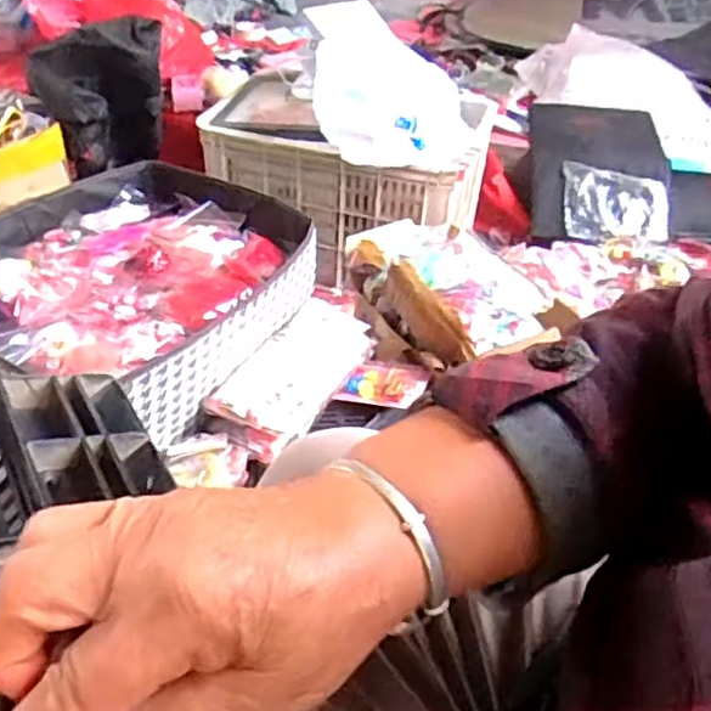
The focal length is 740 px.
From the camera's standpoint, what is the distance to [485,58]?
1.882 m

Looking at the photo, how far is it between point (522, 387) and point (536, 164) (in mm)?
1477

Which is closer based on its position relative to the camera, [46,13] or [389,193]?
[389,193]

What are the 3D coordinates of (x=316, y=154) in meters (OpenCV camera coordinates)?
(-0.069, -0.355, 1.293)

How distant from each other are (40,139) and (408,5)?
1626 millimetres

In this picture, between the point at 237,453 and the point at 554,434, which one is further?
the point at 237,453

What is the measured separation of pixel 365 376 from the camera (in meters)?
0.956

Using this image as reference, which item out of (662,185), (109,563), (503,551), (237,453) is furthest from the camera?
(662,185)

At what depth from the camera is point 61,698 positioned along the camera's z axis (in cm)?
19.7

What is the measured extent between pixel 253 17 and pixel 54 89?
41.73 inches

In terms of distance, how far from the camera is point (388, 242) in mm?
1085

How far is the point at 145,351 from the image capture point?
753 mm

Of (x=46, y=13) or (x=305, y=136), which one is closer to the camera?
(x=305, y=136)

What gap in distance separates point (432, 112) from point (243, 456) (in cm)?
77.7

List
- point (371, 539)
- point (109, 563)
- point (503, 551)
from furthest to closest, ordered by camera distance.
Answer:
point (503, 551) → point (371, 539) → point (109, 563)

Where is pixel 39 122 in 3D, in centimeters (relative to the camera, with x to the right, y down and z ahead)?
(-61.0, -45.1, 137.7)

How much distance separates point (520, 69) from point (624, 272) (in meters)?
0.630

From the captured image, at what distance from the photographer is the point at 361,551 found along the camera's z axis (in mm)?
230

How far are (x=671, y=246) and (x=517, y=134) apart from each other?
0.401m

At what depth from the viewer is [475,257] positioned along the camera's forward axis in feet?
3.359

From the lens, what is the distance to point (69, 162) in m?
1.505

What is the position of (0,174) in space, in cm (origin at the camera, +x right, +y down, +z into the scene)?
(-65.0, -33.2, 130.6)

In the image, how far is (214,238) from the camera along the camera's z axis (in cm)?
91.3
